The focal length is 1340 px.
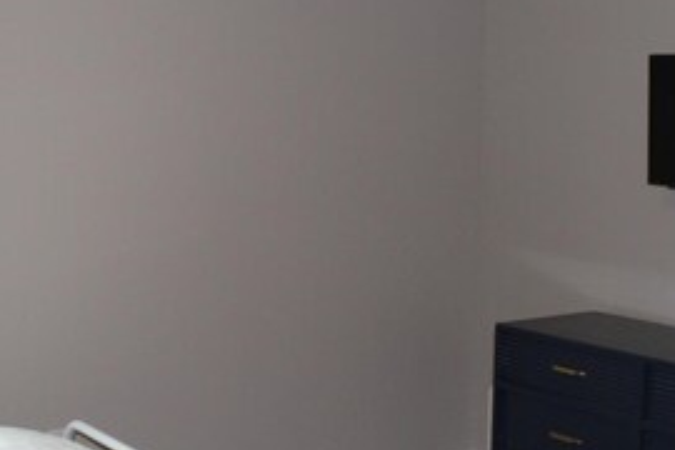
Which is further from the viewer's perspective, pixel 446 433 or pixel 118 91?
pixel 446 433

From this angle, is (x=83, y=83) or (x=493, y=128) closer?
(x=83, y=83)

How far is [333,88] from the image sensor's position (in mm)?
4925

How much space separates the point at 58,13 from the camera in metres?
4.29

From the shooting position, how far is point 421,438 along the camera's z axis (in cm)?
530

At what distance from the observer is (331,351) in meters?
5.02

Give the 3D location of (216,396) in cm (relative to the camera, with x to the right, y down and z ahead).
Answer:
(-43, 61, 474)

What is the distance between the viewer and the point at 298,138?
4855 mm

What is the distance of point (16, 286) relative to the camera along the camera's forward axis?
4.28 metres

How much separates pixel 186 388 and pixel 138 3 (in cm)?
133

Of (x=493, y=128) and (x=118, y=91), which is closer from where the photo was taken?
(x=118, y=91)

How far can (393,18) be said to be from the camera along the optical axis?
5.05 meters

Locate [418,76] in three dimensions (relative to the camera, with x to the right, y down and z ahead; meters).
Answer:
(0.30, -0.56, 5.14)

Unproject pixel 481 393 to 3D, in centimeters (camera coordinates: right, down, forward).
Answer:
(57, 67, 539)

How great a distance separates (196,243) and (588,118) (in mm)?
1480

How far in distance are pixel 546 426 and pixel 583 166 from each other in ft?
3.36

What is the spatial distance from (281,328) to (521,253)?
1.00 metres

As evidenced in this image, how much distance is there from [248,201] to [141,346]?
646mm

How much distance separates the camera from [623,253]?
480 cm

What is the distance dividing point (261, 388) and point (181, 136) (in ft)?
3.18

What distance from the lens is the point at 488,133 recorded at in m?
5.32
